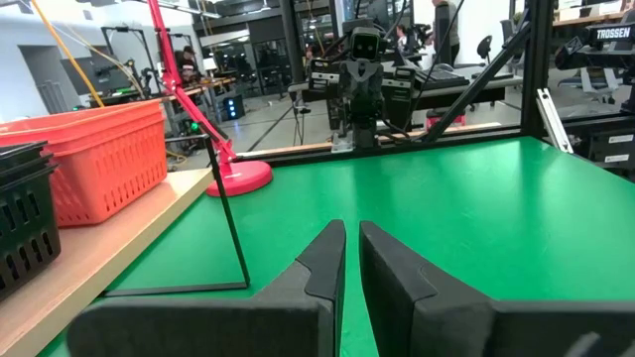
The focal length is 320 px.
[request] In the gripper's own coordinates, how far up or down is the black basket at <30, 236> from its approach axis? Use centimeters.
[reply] down by 2.8 centimeters
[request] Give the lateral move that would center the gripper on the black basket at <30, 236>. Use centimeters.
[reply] left by 16.1 centimeters
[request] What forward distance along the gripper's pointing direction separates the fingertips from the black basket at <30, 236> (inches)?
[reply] 1.9 inches
